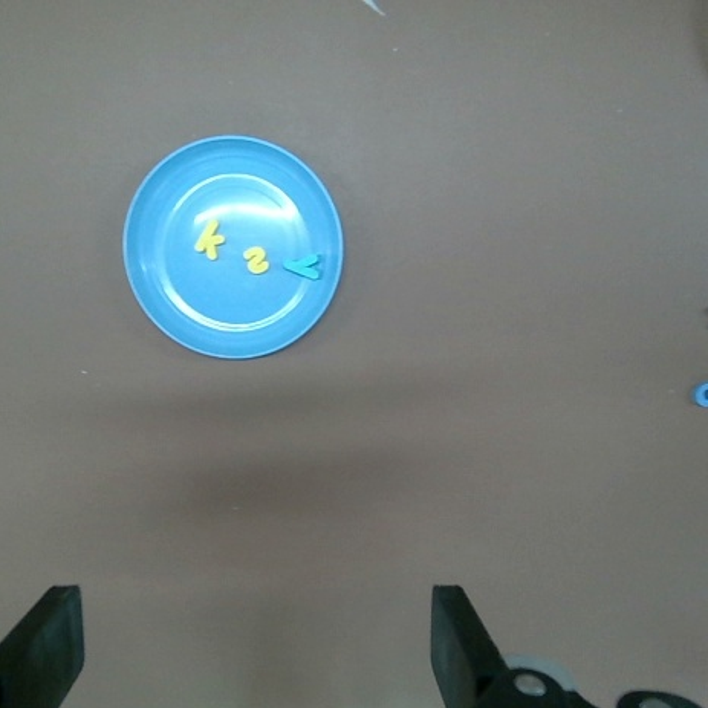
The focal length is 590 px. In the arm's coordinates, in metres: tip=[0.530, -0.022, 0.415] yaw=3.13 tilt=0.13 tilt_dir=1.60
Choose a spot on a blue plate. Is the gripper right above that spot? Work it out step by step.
Blue plate: at (233, 243)
Where the gripper would land: (283, 345)
Offset right in the image ≈ -0.044 m
Offset up in the image ≈ 0.094 m
Image right, in the arm's axes = (cos(yaw), sin(yaw)) = (cos(3.13), sin(3.13)) = (-1.000, 0.012)
Image up, in the arm's axes = (-sin(yaw), cos(yaw)) = (-0.012, -1.000)
Move = offset right * image right + offset up * image up = -0.044 * (-1.000, 0.012) + 0.094 * (-0.012, -1.000) = (0.043, -0.095) m
New position = tip + move = (0.530, -0.022) + (0.043, -0.095) = (0.573, -0.117) m
Length of the move = sqrt(0.043^2 + (-0.095)^2) = 0.104 m
Lined up (within 0.02 m)? 0.104 >= 0.02, so no
